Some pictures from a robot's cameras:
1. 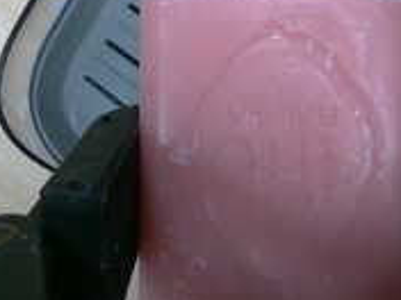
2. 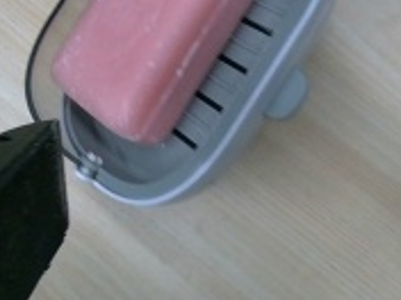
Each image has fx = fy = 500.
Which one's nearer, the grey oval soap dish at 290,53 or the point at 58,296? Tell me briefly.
the grey oval soap dish at 290,53
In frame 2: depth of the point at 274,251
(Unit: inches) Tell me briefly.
About 9 inches.
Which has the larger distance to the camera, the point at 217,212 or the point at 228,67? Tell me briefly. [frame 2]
The point at 217,212, by depth.
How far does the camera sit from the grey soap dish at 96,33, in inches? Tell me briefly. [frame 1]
Roughly 8 inches.
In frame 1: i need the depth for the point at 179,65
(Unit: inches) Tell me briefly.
Estimated at 3 inches.
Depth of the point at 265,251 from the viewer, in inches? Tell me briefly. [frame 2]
I'd say 9 inches.
